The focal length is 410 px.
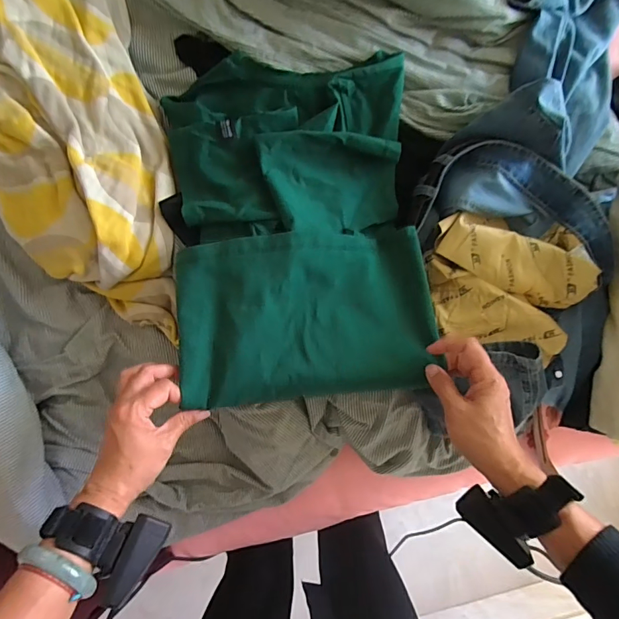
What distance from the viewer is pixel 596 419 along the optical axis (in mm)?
458

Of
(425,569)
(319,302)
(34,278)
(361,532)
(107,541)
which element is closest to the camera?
(107,541)

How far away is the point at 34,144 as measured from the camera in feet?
1.466

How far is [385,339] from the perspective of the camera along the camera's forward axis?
0.434m

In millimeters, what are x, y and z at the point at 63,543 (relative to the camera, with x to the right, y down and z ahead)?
(-195, 185, 323)

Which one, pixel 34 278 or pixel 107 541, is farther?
pixel 34 278

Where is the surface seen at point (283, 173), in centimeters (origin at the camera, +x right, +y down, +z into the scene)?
(-2.9, -15.3, 46.0)

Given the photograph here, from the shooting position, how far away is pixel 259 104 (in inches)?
18.56

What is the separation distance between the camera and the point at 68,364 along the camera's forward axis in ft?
1.708

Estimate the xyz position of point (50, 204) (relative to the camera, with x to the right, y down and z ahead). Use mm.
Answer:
(-285, -115, 448)

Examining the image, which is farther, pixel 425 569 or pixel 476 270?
pixel 425 569

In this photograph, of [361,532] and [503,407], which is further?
[361,532]

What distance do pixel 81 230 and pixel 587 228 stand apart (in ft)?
1.802

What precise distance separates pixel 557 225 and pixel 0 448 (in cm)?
66.1

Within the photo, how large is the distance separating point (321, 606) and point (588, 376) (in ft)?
1.451

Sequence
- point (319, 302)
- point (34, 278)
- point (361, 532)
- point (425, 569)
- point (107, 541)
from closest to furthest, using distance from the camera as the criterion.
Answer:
1. point (107, 541)
2. point (319, 302)
3. point (34, 278)
4. point (361, 532)
5. point (425, 569)

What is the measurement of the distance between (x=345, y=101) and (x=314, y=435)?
1.334 ft

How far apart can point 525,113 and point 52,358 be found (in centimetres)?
62.6

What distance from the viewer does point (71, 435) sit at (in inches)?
20.40

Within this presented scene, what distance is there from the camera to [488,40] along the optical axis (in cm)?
48.3

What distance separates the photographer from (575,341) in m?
0.486

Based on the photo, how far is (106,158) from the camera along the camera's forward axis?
0.451 metres

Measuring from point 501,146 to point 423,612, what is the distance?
3.968ft
